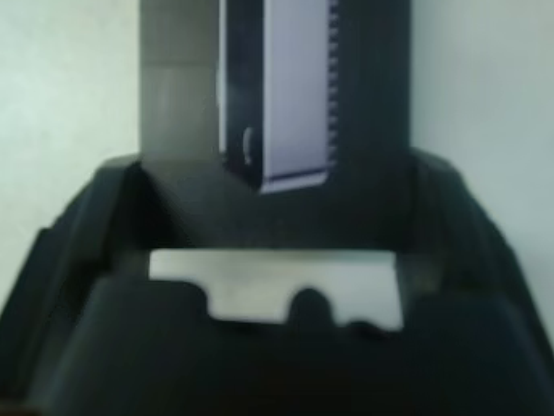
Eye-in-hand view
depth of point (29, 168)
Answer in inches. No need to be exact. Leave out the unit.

5

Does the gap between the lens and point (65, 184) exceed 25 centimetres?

nope

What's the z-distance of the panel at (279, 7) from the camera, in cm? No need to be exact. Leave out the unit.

10

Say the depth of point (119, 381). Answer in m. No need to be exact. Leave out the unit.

0.05

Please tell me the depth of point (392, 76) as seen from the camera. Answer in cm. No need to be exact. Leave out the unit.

10

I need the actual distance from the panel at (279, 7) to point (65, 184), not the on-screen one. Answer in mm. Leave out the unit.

68

